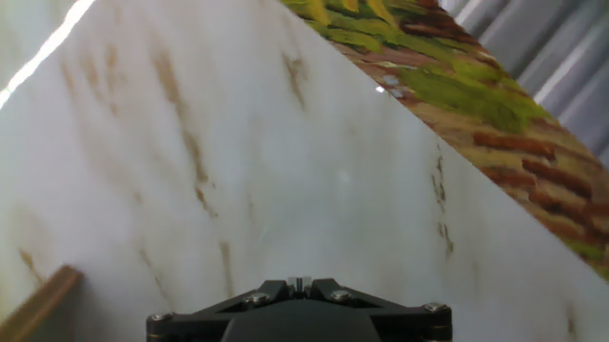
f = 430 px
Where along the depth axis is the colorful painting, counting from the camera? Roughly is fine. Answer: 317 mm
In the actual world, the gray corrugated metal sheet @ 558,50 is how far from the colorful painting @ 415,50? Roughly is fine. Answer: 103 mm
